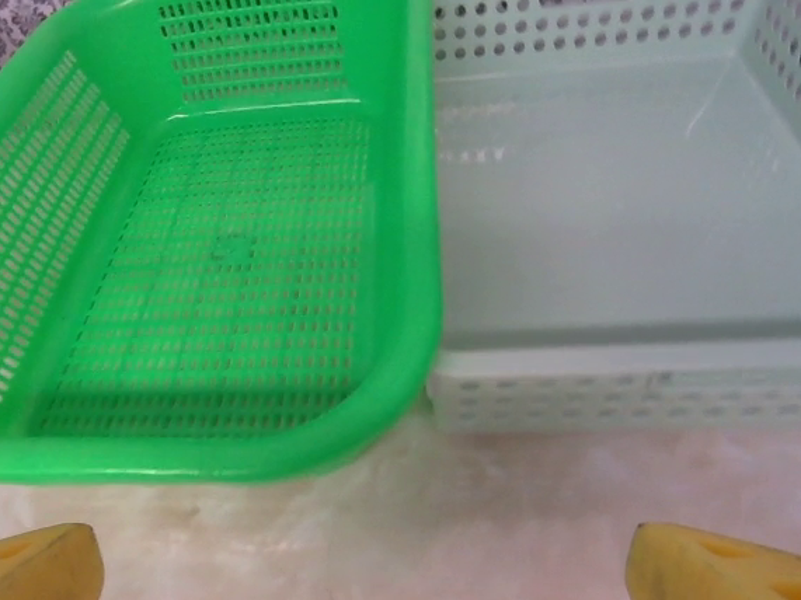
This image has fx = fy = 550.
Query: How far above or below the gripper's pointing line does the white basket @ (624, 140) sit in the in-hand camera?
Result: Up: 0.034 m.
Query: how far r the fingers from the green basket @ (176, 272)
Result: Roughly 0.295 m.
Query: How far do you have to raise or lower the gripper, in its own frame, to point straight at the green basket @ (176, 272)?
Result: Down: 0.040 m.
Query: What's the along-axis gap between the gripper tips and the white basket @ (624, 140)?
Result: Roughly 0.324 m.
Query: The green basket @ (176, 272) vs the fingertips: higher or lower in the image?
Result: Higher.
